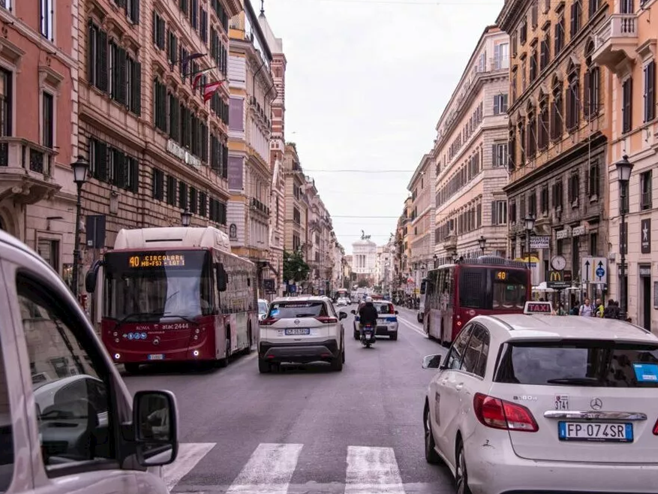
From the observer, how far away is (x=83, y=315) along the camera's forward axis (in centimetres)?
330

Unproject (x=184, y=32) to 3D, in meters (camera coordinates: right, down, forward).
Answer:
(-7.37, -10.99, 46.07)

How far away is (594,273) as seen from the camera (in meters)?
26.4

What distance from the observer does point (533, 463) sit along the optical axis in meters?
6.42

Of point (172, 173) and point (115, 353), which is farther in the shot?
point (172, 173)

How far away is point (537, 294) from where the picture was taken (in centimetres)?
4308

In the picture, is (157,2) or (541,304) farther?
(157,2)

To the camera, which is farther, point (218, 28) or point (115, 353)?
point (218, 28)

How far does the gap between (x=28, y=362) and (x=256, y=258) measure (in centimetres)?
6756

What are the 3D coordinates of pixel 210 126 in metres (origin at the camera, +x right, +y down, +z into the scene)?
(-7.18, -7.32, 54.46)

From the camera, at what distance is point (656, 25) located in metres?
30.2

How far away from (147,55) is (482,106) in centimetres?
3772

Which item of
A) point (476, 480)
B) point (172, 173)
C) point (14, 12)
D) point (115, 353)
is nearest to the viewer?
point (476, 480)

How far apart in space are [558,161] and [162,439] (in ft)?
139

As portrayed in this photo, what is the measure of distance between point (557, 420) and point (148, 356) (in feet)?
48.9

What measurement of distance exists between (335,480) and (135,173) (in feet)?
101

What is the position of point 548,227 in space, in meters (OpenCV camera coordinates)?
(11.67, -1.06, 46.71)

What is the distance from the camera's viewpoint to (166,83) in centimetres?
4247

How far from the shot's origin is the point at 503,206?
66.4 metres

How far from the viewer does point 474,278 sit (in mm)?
30176

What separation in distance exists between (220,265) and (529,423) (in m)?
15.7

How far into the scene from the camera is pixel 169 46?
42993 millimetres

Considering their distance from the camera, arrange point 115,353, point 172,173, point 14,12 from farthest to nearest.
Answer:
point 172,173, point 14,12, point 115,353
